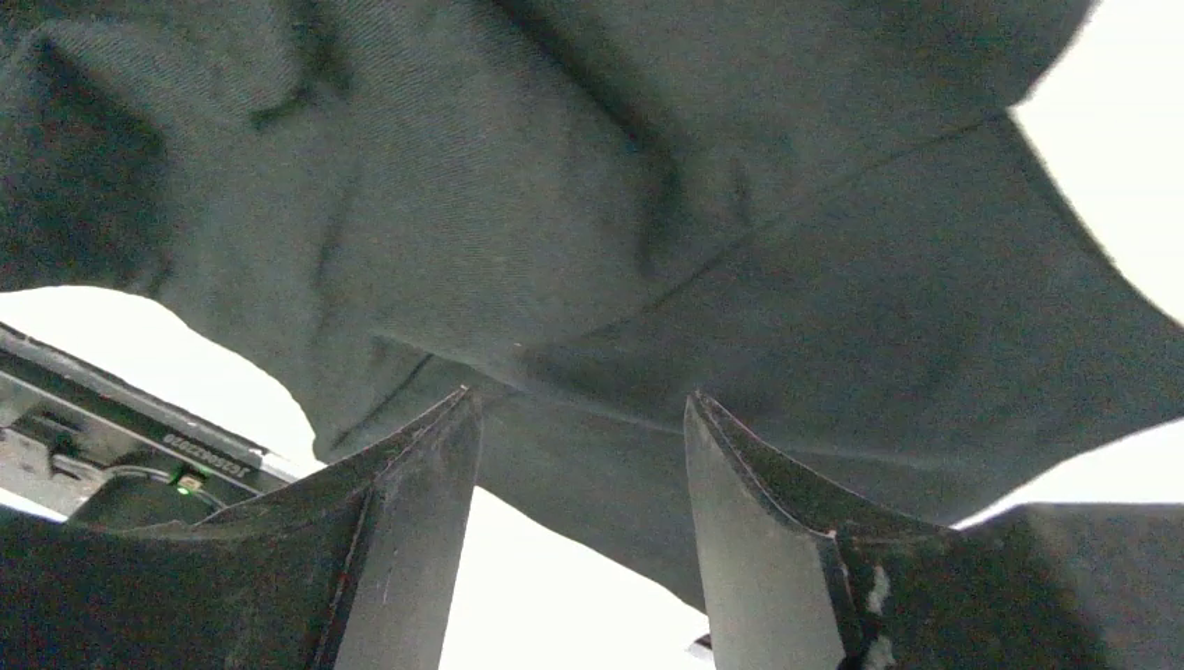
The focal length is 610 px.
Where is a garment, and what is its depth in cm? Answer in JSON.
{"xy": [589, 208], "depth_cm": 16.2}
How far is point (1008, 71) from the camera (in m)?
0.128
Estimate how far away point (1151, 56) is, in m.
0.123
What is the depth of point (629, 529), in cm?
24.0
